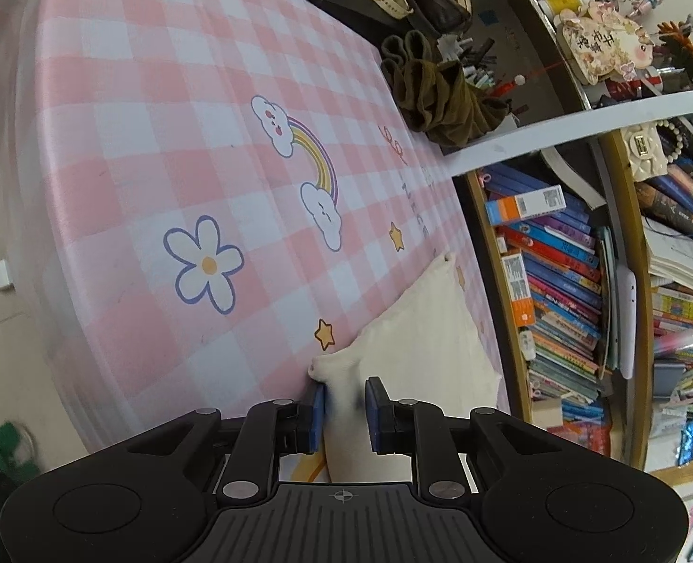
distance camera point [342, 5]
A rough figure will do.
32 cm
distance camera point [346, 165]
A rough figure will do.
25 cm
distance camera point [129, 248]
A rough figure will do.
10 cm
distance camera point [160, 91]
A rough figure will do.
12 cm
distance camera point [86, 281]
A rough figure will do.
9 cm
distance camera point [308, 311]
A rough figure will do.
17 cm
